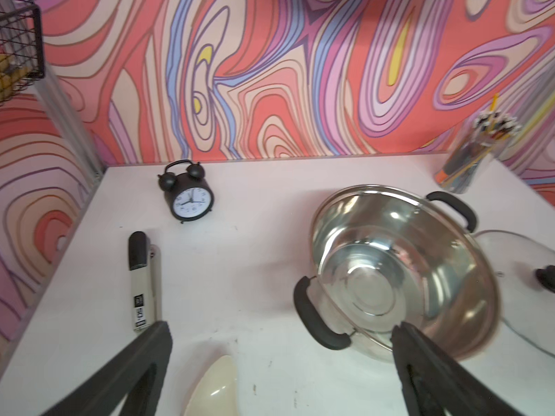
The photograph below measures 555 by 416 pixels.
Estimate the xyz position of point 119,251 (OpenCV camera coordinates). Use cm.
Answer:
(-29.3, 7.5, 43.9)

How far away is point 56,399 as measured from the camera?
30.8 cm

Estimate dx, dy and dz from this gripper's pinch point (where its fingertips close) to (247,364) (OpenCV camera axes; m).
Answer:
(-0.045, 0.159, 0.240)

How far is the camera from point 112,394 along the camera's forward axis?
6.7 centimetres

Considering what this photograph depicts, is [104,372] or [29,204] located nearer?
[104,372]

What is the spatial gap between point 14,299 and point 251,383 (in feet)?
1.35

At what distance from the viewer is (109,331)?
14.02 inches

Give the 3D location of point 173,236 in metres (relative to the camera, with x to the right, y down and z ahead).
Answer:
(-0.203, 0.053, 0.465)

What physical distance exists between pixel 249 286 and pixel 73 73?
0.53 m

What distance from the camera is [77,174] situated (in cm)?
54.2

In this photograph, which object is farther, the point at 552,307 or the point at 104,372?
the point at 552,307

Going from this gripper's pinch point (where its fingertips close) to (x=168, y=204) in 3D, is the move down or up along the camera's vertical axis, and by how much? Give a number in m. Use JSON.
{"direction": "up", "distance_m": 0.056}

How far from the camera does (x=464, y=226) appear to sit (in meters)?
0.38

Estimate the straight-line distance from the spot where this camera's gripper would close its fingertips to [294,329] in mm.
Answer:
302

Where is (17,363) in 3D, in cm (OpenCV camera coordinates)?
(-35.6, 20.0, 33.0)

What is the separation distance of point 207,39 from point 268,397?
1.915 feet

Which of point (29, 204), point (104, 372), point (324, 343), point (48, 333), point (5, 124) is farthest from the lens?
point (29, 204)

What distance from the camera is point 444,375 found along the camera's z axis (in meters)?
0.07

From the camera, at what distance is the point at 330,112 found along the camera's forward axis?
0.61 m

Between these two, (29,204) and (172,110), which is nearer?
(29,204)

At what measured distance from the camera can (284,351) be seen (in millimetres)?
349

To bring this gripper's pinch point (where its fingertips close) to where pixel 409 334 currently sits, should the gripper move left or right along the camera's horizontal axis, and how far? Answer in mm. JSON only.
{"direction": "right", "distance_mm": 46}

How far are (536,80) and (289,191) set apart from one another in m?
0.76

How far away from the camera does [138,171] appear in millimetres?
580

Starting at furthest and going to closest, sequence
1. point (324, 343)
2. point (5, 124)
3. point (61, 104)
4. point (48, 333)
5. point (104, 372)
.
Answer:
point (61, 104)
point (5, 124)
point (48, 333)
point (324, 343)
point (104, 372)

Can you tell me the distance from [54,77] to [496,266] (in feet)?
3.08

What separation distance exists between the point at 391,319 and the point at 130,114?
661 millimetres
